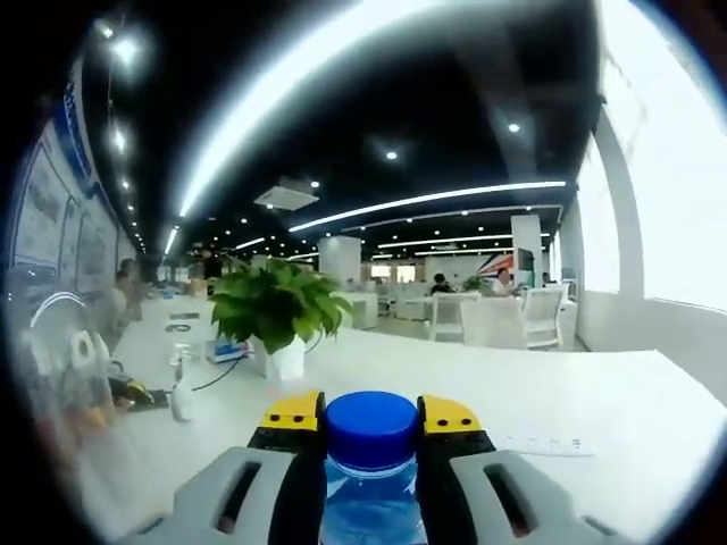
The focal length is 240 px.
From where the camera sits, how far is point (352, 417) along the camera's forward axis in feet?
0.29

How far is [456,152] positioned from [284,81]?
2340mm

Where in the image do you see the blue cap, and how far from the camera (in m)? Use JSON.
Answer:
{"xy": [369, 428], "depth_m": 0.081}

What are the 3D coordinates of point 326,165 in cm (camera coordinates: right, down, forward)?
(-66.6, -165.1, 315.2)

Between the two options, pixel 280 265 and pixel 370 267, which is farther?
pixel 370 267

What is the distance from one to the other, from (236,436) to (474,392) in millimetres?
511

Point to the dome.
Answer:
(57, 376)

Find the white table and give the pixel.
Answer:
(602, 397)

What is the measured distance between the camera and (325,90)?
1.81 m

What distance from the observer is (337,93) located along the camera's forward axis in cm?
187.6

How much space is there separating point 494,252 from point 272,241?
5.17m

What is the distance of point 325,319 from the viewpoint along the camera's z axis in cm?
55.2

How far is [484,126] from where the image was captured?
2.23 meters

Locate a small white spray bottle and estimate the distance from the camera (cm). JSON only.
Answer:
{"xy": [183, 392], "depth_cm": 33.4}

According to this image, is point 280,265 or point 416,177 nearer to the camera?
point 280,265

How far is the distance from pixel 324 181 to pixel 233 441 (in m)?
3.82

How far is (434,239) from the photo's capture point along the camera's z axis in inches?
207.95

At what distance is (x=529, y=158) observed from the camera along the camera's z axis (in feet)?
8.65

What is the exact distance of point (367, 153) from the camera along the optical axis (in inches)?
116.31

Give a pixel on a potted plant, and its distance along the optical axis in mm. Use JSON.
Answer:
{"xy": [278, 312], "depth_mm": 504}

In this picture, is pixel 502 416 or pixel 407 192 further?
pixel 407 192

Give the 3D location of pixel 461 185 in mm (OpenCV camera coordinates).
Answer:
(1498, -1582, 3641)
